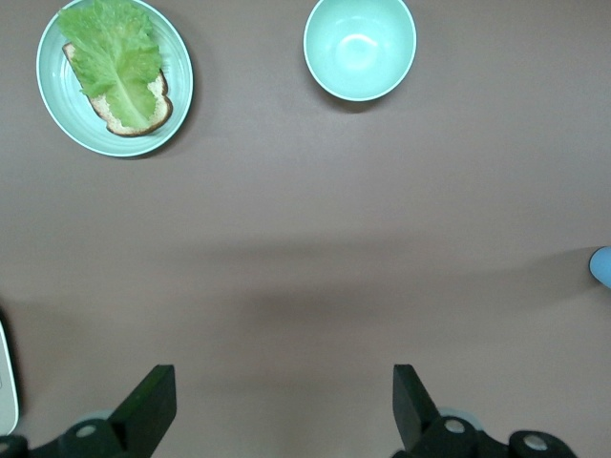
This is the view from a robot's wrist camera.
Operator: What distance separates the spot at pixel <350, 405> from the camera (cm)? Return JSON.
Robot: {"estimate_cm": 58.6}
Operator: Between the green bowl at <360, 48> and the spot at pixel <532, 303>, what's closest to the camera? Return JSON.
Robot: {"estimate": "green bowl at <360, 48>"}
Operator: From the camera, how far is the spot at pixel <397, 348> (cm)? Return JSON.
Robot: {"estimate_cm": 56.9}
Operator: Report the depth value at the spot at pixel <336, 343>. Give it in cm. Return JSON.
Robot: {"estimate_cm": 56.7}
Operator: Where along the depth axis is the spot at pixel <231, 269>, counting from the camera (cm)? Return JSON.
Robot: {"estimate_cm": 54.5}
